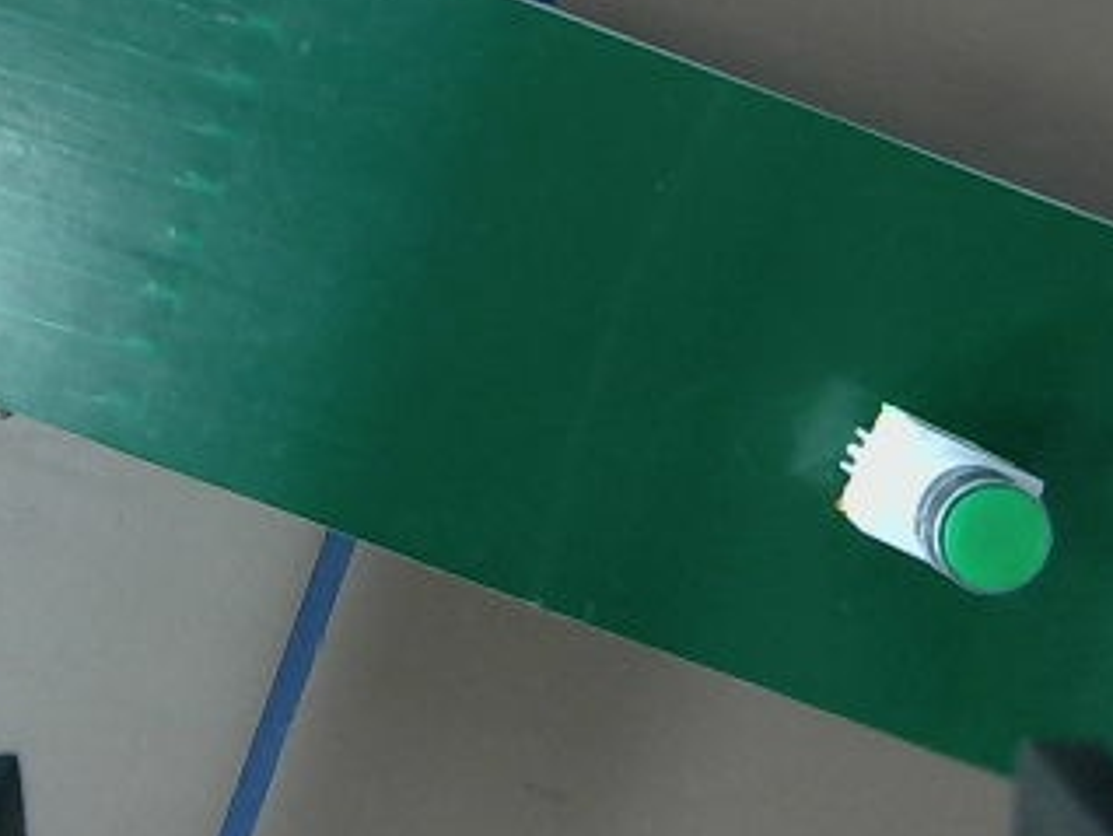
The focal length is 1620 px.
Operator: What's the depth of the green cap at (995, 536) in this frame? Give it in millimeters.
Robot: 374 mm.
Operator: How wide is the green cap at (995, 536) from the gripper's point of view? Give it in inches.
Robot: Looks like 1.0 in.
